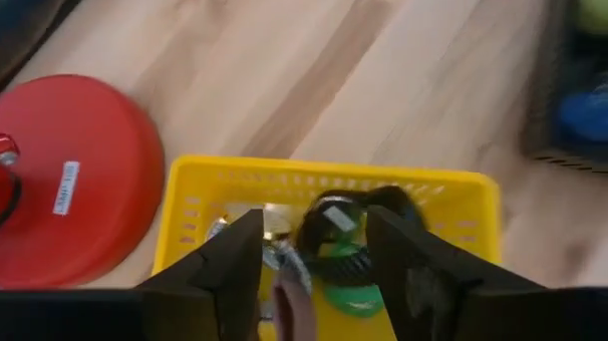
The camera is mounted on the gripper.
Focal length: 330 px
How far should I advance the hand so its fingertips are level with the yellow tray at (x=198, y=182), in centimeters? 6.0
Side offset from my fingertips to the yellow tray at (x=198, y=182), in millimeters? left: 58
